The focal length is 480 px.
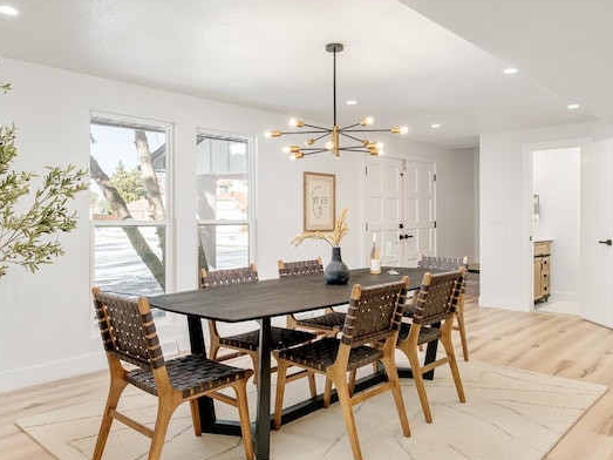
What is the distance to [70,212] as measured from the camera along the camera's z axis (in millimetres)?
3768

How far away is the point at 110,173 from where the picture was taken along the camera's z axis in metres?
4.15

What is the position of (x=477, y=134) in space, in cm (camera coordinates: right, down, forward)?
(239, -133, 665)

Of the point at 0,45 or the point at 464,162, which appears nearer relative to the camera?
the point at 0,45

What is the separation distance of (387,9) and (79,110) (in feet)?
8.48

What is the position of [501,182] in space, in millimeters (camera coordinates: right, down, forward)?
(2659, -648, 6511)

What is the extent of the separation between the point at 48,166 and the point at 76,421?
6.23ft

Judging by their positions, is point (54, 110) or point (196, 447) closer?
point (196, 447)

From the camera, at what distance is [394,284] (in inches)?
96.3

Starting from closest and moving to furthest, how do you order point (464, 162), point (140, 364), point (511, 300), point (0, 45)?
point (140, 364) < point (0, 45) < point (511, 300) < point (464, 162)

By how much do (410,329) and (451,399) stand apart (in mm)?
686

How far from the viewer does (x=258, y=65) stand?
357 centimetres

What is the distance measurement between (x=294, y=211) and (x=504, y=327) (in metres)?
2.69

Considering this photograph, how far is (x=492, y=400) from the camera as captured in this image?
10.4ft

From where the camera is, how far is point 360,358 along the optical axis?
2531 mm

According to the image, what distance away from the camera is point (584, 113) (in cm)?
529

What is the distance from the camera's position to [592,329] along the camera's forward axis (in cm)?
523

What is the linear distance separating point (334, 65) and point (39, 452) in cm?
302

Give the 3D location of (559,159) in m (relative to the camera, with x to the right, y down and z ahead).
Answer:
(3.76, -1.05, 7.08)

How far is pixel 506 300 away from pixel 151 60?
17.5ft

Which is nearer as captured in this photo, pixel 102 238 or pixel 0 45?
pixel 0 45

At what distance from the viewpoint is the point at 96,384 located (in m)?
3.59

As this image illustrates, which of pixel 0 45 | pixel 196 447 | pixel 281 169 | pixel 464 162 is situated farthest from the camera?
pixel 464 162
